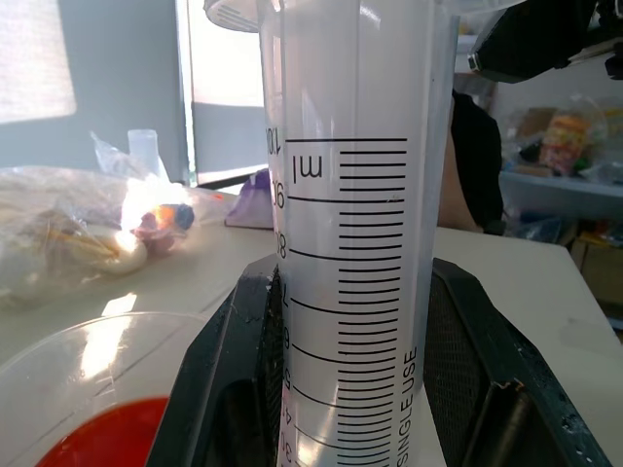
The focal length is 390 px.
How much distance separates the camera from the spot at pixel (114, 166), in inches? 24.5
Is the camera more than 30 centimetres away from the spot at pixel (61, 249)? Yes
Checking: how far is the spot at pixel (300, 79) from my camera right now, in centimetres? 6.7
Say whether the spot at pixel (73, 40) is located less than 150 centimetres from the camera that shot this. Yes
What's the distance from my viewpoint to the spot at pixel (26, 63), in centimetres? 74.4
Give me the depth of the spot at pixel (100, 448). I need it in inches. 6.9
